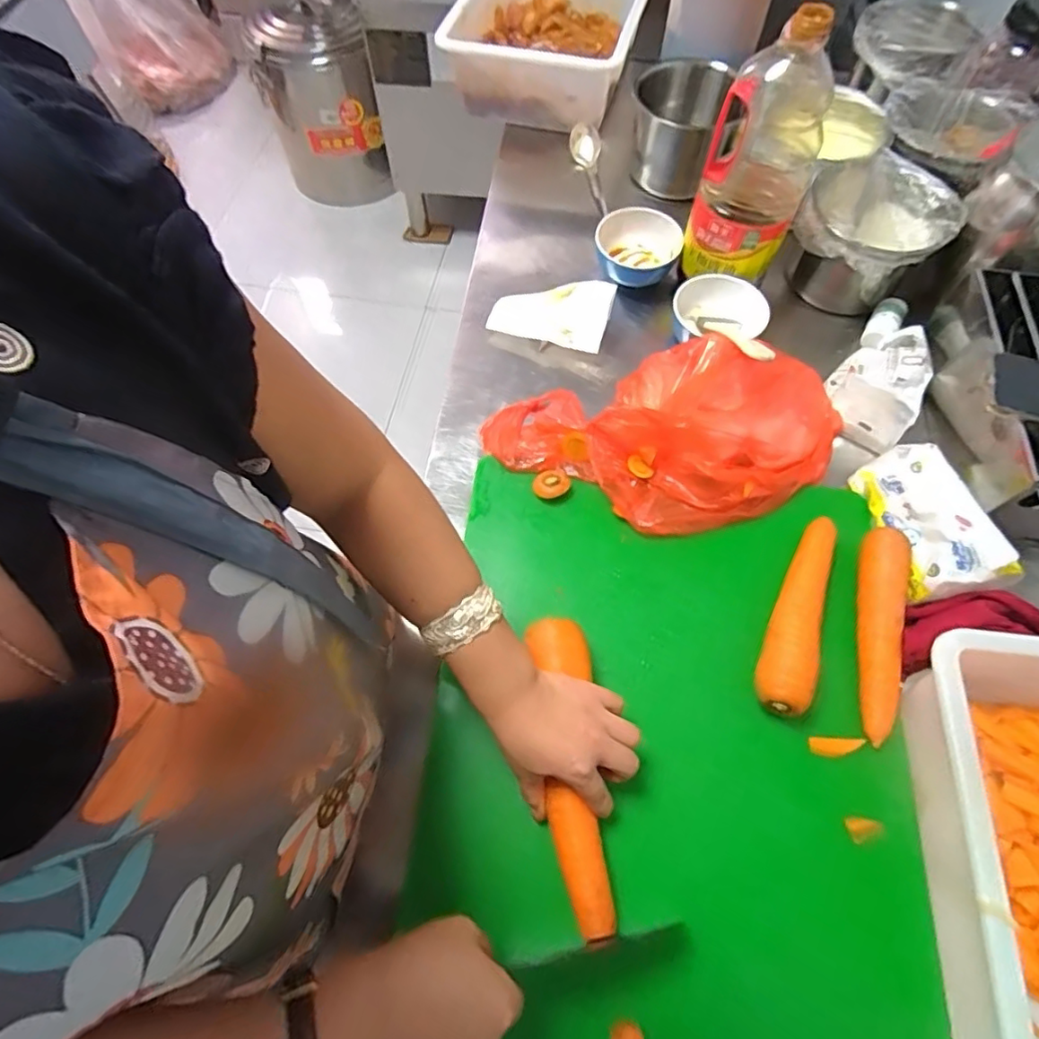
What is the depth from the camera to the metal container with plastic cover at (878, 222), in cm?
72.5
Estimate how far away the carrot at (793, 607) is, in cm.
52.8
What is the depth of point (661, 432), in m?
0.577
